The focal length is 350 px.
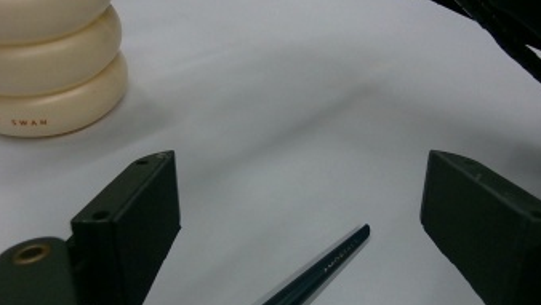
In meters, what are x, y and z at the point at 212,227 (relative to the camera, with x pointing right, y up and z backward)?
(-0.032, -0.042, -0.194)

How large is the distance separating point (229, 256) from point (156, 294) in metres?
0.04

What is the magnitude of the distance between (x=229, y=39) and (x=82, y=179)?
196mm

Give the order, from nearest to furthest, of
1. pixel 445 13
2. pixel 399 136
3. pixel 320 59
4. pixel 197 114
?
pixel 197 114 → pixel 399 136 → pixel 320 59 → pixel 445 13

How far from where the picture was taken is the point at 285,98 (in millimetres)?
286

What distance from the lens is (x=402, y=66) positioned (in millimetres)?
355

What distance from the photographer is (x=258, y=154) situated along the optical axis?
0.24 m

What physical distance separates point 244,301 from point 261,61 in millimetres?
214

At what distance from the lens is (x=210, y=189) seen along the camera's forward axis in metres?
0.21

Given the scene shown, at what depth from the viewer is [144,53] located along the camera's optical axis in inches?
11.55

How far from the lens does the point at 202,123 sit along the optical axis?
24.8 centimetres

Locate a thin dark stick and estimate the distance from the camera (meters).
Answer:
(306, 286), 0.175 meters

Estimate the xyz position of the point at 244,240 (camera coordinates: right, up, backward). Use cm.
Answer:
(-1.5, -4.8, -19.2)

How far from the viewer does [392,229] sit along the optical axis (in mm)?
215

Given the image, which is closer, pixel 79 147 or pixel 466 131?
pixel 79 147

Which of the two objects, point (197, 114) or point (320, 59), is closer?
point (197, 114)

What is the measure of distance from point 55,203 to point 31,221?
1.4 cm

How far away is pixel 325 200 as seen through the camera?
221mm
